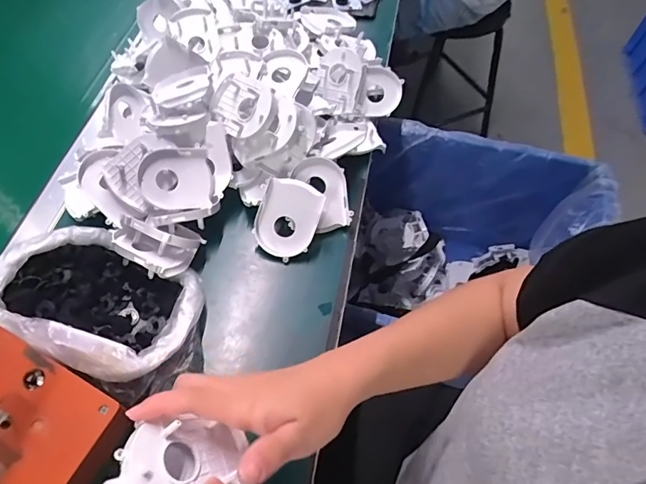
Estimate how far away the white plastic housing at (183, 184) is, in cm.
48.5
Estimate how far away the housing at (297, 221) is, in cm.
48.6
